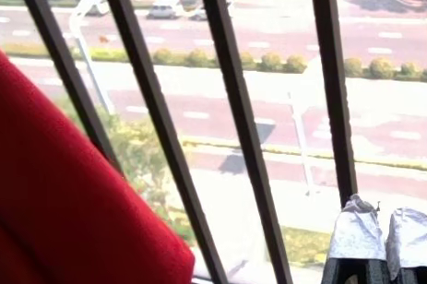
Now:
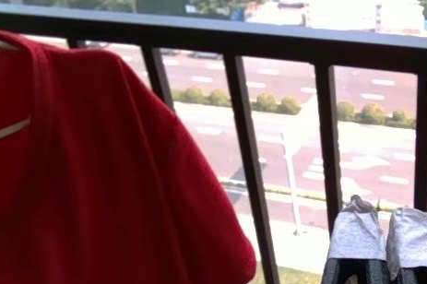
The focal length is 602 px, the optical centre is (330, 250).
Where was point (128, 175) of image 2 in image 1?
moved
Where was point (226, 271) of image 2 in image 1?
moved
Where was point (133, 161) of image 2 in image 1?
moved
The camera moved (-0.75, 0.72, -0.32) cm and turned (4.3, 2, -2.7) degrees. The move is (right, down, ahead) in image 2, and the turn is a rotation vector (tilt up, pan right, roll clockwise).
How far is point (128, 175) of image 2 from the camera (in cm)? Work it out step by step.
In image 1: it moved, so can't triangulate
Depth ≈ 39.8 cm
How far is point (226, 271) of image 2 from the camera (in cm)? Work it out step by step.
In image 1: it moved, so can't triangulate
Depth ≈ 45.8 cm
